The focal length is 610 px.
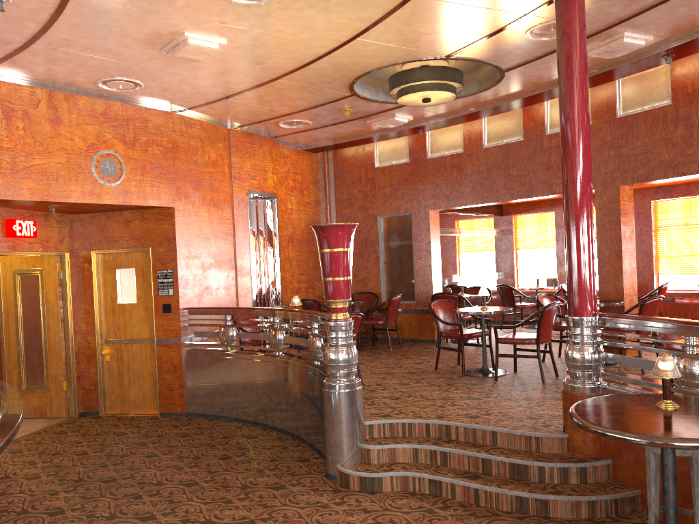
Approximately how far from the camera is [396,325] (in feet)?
29.7

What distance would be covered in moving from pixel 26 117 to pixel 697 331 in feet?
19.3

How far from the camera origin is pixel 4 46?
493cm

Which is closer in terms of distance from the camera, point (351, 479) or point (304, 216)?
point (351, 479)

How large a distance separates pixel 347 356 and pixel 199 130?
4.07m

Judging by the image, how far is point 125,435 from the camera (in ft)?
20.9

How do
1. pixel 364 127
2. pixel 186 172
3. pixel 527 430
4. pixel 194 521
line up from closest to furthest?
pixel 194 521 → pixel 527 430 → pixel 186 172 → pixel 364 127

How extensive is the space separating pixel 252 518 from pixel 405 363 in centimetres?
383

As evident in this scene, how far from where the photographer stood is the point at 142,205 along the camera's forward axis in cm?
673

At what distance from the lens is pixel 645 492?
392 centimetres

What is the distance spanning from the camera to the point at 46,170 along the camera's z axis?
5.92m

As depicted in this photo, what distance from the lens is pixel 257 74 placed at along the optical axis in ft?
19.6

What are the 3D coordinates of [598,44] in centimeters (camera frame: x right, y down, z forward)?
(228, -206, 552)

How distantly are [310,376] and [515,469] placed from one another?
205cm

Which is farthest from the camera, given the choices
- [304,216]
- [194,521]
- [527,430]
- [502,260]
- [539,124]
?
[502,260]

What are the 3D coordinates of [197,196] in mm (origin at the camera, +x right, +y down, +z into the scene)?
(-1856, -908, 7397)

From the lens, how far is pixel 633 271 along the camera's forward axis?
23.5 ft

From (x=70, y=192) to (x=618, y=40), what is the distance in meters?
5.41

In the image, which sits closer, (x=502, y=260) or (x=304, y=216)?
(x=304, y=216)

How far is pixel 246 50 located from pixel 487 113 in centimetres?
372

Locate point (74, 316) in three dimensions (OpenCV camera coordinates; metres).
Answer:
(-3.31, 0.56, 7.30)

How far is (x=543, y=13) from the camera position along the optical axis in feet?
15.7

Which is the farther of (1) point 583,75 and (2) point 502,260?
(2) point 502,260
